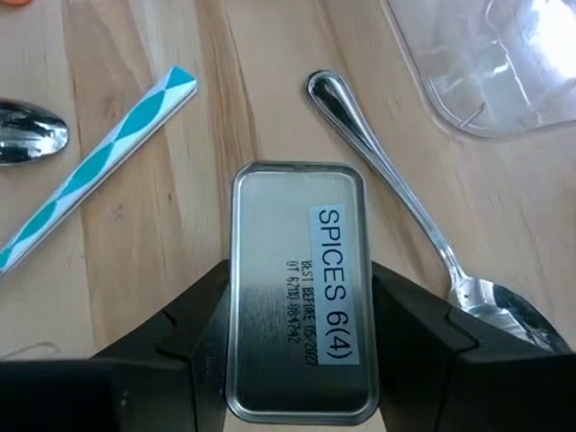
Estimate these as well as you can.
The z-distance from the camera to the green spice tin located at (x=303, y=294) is 3.4 in.
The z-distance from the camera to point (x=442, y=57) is 8.5 in.
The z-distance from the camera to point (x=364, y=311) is 3.5 in.
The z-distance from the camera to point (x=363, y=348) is 3.3 in.
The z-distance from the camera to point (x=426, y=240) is 7.2 in.
